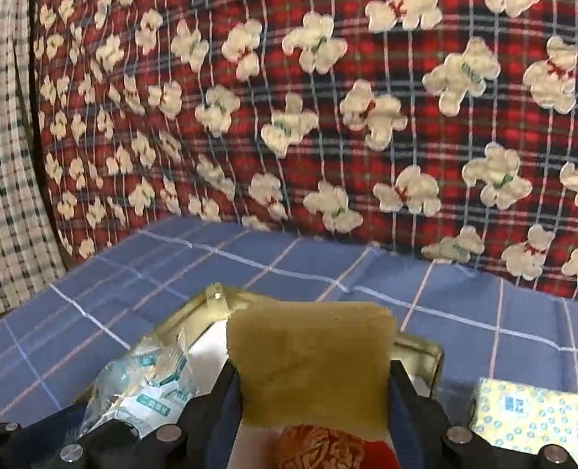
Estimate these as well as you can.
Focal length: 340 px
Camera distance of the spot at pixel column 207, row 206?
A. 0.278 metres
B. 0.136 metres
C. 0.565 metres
C.
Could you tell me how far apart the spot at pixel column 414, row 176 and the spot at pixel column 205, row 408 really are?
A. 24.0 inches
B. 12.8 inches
B.
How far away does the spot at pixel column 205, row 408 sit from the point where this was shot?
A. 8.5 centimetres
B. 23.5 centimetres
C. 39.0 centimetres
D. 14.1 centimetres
A.
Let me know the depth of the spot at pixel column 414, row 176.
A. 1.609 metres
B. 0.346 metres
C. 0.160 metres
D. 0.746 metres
B.
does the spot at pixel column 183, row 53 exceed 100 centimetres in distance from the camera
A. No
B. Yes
A.
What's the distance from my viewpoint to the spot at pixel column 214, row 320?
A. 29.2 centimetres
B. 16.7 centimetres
A.
